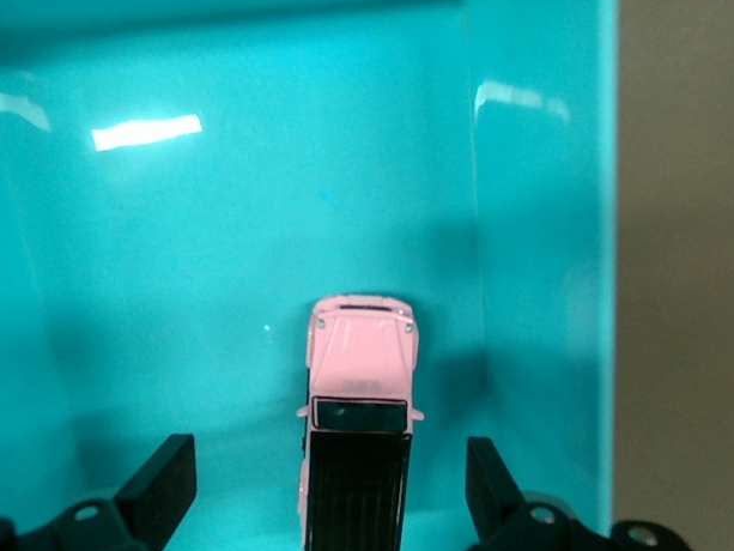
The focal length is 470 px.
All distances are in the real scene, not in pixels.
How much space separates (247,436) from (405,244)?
0.430 feet

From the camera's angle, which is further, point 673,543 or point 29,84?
point 29,84

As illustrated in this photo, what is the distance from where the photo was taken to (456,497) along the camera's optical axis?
261 millimetres

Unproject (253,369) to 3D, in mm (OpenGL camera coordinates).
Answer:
(-59, -49, -239)

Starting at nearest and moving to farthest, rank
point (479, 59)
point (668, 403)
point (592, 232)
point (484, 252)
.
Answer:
point (592, 232) → point (479, 59) → point (484, 252) → point (668, 403)

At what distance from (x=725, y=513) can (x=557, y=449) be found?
18.9 centimetres

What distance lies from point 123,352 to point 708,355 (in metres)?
0.31

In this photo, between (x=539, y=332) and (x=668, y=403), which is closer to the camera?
(x=539, y=332)

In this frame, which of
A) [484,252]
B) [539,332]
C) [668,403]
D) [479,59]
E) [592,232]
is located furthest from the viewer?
[668,403]

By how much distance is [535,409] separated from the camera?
190mm

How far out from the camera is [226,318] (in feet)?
0.76

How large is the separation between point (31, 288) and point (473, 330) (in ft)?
0.72

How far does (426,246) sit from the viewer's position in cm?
23.1

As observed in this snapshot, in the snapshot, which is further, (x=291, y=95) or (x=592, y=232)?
(x=291, y=95)

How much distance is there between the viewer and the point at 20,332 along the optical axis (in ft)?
0.70

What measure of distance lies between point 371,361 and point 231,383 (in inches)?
3.19

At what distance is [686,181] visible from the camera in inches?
9.25

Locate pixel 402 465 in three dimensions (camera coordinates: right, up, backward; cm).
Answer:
(1.5, -8.1, -19.6)

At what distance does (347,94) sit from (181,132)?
7.9 cm

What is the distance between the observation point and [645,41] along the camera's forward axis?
22.0 cm

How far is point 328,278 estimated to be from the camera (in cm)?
23.2

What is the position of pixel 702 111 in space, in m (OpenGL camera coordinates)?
(0.167, 0.081, -0.229)

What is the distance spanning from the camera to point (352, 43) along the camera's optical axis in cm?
21.1
